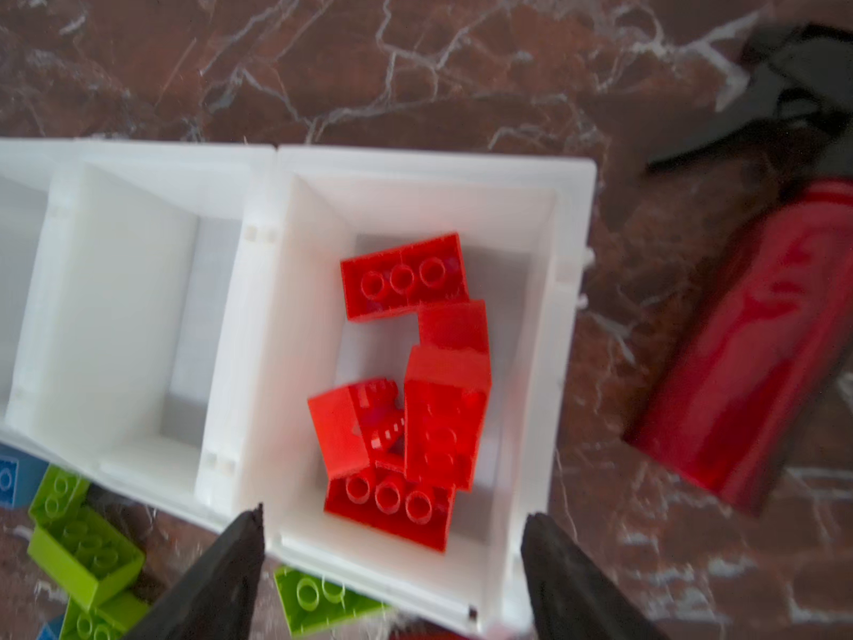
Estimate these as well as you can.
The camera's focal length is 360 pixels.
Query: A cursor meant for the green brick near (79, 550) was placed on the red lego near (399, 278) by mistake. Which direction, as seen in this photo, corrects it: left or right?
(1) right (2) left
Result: 2
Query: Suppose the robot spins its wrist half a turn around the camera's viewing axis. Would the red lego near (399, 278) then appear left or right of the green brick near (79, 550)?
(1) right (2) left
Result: 2
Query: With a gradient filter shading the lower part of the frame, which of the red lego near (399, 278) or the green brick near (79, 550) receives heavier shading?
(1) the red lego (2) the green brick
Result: 2
